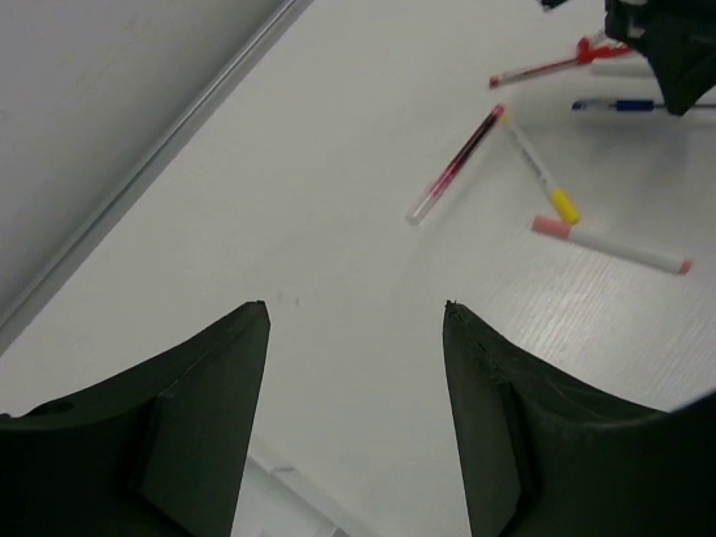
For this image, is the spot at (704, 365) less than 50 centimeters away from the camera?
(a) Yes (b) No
(a)
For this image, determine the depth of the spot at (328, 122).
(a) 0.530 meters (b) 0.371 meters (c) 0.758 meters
(a)
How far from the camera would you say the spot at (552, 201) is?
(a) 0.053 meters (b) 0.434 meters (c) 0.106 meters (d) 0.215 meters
(b)
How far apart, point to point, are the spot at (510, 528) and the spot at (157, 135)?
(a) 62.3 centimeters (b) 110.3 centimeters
(a)
